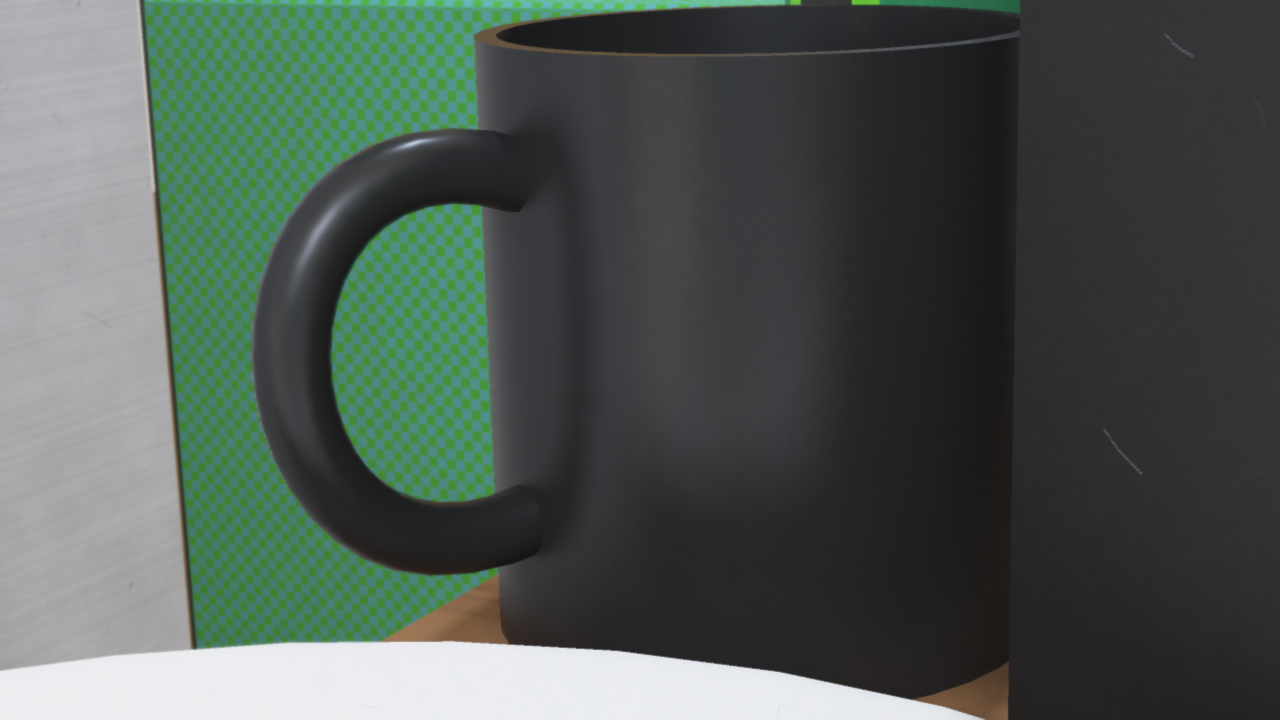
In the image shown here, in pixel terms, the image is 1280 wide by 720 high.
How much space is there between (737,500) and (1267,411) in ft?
0.26

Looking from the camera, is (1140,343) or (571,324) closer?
(1140,343)

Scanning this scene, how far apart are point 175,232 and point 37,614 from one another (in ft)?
3.21

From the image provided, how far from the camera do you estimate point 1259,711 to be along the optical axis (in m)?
0.21

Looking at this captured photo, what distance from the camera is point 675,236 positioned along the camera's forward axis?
0.849 feet

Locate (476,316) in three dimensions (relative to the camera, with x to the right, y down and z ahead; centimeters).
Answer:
(-11.9, -3.2, 152.7)

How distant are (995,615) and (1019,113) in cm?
8.1

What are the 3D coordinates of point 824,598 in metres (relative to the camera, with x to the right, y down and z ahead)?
(0.024, 0.031, 0.268)

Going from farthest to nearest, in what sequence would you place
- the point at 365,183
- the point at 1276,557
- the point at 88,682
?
the point at 365,183, the point at 88,682, the point at 1276,557

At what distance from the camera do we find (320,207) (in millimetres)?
259

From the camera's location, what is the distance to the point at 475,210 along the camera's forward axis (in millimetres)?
1507

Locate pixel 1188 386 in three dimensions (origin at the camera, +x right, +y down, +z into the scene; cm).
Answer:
(5.6, 0.3, 21.5)

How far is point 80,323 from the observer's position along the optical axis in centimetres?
70.9

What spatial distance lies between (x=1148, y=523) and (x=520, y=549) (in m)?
0.09

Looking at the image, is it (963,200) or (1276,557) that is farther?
(963,200)

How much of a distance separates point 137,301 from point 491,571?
2.828 ft

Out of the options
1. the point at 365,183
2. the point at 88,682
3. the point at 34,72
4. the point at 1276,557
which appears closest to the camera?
the point at 1276,557

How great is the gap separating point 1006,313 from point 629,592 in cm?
6.1

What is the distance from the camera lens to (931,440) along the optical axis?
268 mm

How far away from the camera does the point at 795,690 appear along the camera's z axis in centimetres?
22.5

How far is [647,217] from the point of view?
0.26 meters

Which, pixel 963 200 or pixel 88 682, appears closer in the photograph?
pixel 88 682

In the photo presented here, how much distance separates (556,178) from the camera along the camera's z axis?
10.49 inches
